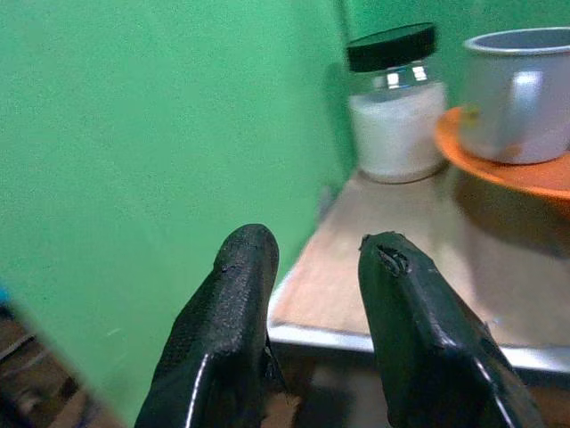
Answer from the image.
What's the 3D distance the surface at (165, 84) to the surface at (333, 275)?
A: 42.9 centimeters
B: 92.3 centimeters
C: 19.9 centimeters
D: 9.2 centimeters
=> C: 19.9 centimeters
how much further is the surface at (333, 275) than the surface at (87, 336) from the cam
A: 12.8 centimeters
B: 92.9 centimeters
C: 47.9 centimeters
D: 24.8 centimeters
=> A: 12.8 centimeters
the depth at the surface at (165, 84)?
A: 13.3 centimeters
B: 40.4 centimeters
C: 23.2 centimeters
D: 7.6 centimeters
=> C: 23.2 centimeters
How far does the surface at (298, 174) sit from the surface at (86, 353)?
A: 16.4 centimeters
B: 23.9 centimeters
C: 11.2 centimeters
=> B: 23.9 centimeters
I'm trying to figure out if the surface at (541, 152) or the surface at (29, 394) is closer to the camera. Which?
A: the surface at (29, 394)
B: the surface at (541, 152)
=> B: the surface at (541, 152)
